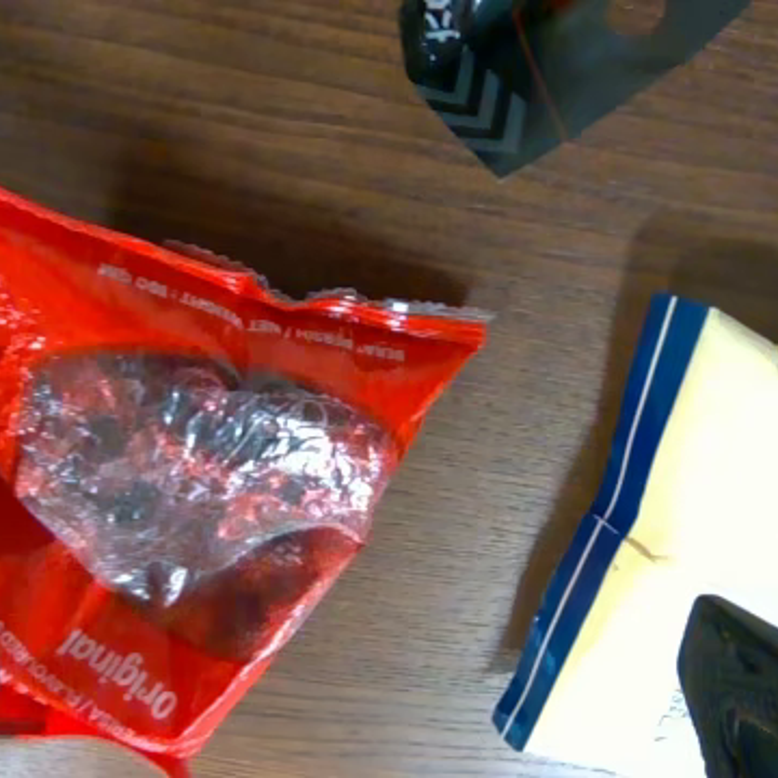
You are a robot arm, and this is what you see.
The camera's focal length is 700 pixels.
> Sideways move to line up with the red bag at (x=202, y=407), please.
26 millimeters left.
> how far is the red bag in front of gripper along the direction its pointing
51 millimeters.
